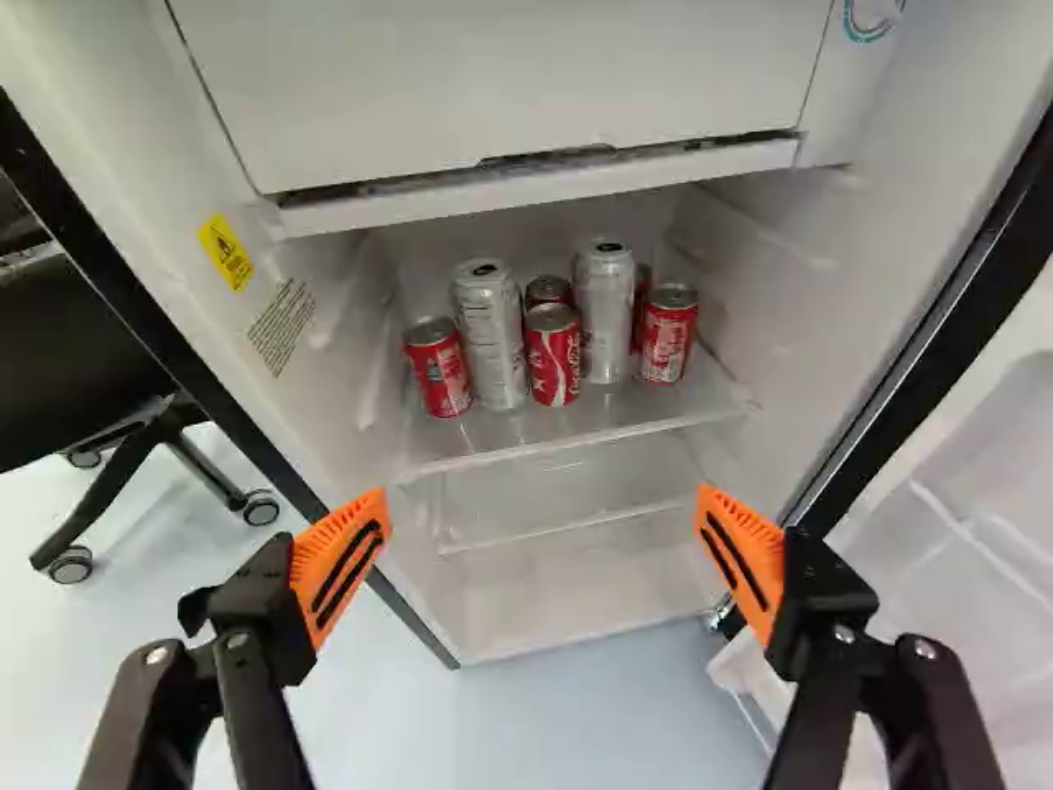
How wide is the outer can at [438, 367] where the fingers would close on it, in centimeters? I'd put it at 5.4cm.
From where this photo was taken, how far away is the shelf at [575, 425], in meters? The depth is 0.429m.
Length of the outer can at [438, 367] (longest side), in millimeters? It's about 109mm long.
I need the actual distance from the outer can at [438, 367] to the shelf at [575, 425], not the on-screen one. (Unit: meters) My estimate is 0.157m.
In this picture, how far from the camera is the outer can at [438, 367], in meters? 0.401m from the camera.
